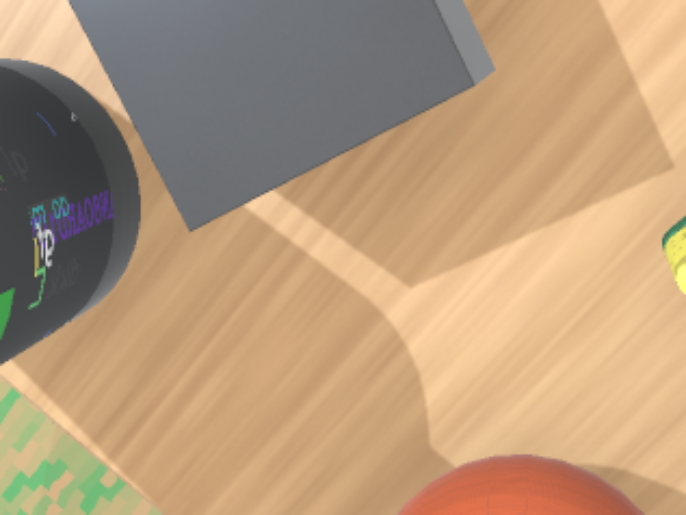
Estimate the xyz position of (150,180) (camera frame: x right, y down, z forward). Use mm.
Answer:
(-40, -16, 227)

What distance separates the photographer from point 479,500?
187 mm

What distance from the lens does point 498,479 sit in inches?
7.53

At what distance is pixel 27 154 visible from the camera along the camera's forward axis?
186 millimetres

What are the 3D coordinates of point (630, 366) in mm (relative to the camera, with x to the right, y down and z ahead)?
(56, 21, 216)

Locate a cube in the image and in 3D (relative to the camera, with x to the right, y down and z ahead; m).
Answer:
[267, 3], at (-0.011, -0.037, 0.165)

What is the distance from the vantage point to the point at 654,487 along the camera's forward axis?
0.221 metres

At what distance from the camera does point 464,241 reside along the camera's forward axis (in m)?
0.218

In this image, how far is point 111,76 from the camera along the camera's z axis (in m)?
0.172

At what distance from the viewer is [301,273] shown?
0.225 metres

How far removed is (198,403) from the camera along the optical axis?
0.236 m
